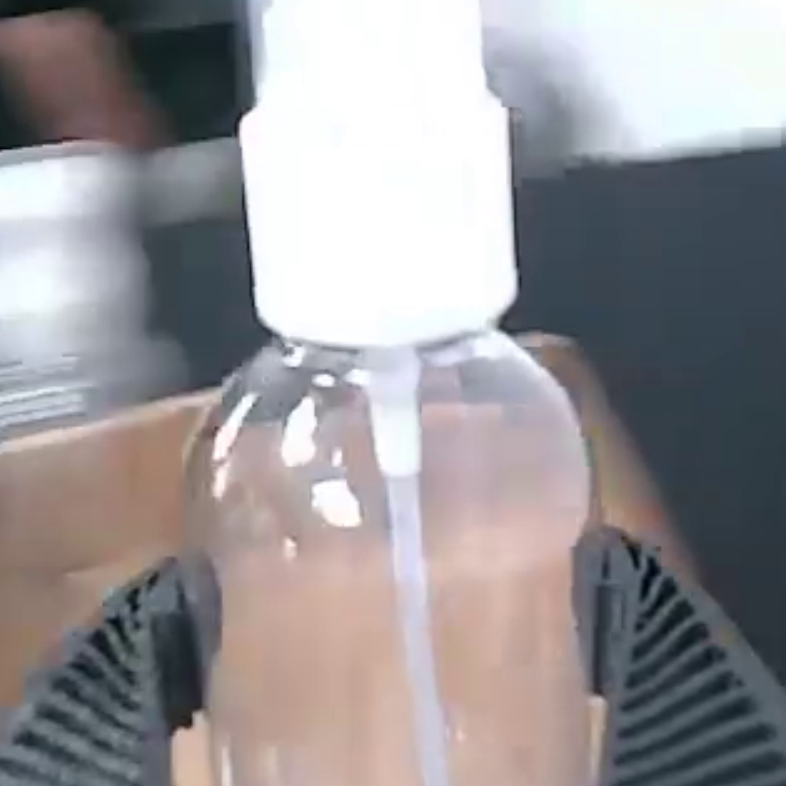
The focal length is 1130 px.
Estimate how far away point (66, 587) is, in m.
0.31
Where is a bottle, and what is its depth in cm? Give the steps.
Pixel: (393, 480)
Endpoints: (220, 401), (570, 401)
Size in pixels = 570 − 220 = 350 px
True size ≈ 3.6 cm
Distance = focal length × true size / size in pixels = 1130 × 3.6 / 350 = 11.6 cm
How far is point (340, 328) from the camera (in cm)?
10.4
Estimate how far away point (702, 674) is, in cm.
10.2
